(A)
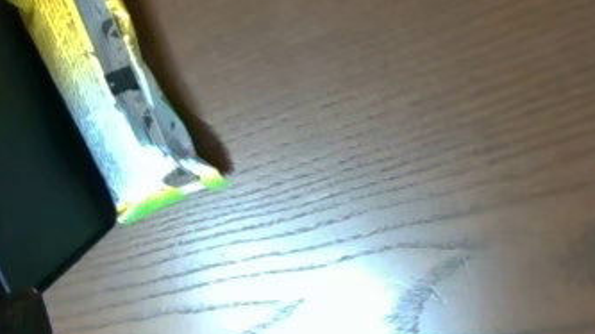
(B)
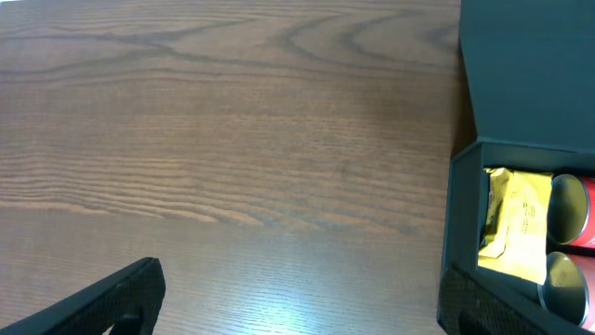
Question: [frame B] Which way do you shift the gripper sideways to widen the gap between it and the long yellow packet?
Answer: Left

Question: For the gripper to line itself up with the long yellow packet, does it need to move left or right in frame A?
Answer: Left

